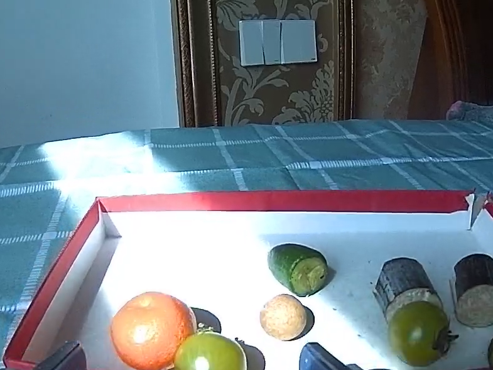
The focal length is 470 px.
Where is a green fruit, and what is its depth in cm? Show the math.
Pixel: (207, 355)
Edge pixels: (176, 354), (245, 355)
Apparent size = √((245 − 176)² + (355 − 354)²) = 69 px
True size ≈ 3.2 cm
Depth = focal length × true size ÷ apparent size = 470 × 3.2 ÷ 69 = 21.8 cm
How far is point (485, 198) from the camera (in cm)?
32.8
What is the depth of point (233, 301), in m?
0.29
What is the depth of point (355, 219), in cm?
34.9
